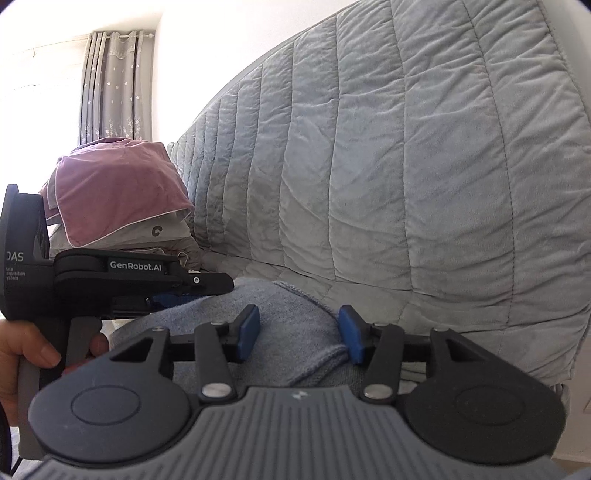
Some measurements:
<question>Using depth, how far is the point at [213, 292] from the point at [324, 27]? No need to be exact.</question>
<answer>About 57 cm</answer>
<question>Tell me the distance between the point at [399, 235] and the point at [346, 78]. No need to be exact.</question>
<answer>About 30 cm</answer>
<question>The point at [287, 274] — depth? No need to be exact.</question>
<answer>About 53 cm</answer>
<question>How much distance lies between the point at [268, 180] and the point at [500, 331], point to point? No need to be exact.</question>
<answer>About 50 cm</answer>
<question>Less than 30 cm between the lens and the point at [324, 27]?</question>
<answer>No</answer>
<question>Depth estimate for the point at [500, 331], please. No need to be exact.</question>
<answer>About 23 cm</answer>
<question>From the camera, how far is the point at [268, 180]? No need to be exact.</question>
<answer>About 57 cm</answer>
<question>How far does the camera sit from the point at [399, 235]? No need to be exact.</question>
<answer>About 33 cm</answer>
